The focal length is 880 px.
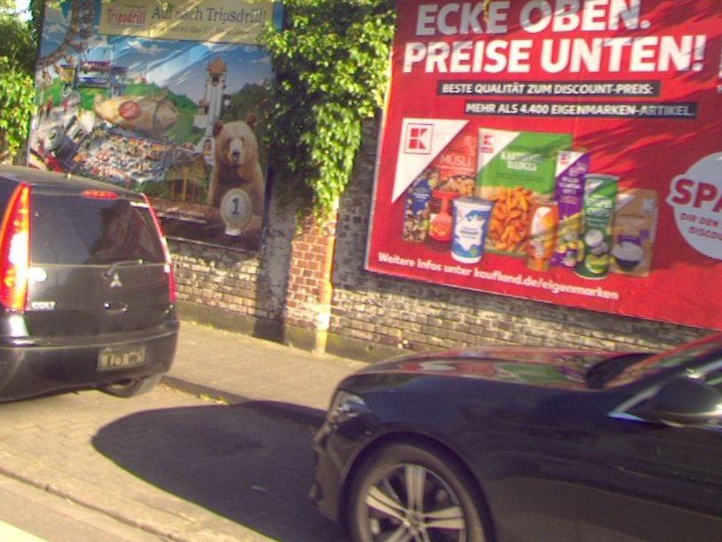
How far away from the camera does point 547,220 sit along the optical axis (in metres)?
7.28

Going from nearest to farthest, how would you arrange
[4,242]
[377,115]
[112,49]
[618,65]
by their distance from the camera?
[4,242] < [618,65] < [377,115] < [112,49]

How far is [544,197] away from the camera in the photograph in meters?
7.30

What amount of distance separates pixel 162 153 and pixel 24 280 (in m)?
4.42

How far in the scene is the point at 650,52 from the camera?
6847 millimetres

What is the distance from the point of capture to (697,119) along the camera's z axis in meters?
6.67

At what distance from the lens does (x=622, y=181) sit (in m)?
6.98

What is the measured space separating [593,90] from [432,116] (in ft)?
4.71

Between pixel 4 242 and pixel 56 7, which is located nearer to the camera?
pixel 4 242

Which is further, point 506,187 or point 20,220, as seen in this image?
point 506,187

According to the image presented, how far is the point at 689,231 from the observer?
6729 mm

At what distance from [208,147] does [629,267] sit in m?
4.42

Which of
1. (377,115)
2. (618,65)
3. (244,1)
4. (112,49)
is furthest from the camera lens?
(112,49)

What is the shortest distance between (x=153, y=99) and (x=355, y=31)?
2.72 meters

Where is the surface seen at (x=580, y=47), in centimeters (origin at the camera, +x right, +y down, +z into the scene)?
(178, -175, 711)

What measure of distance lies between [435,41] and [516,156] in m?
1.25

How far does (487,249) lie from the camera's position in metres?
7.54

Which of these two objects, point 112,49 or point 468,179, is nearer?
point 468,179

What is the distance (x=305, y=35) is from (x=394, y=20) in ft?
3.11

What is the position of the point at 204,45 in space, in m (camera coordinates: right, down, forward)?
(-1.63, -2.27, 9.05)

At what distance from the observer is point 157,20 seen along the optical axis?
938cm

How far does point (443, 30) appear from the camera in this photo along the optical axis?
7687 mm

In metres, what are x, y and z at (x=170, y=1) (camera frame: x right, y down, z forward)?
(-2.05, -2.78, 9.27)
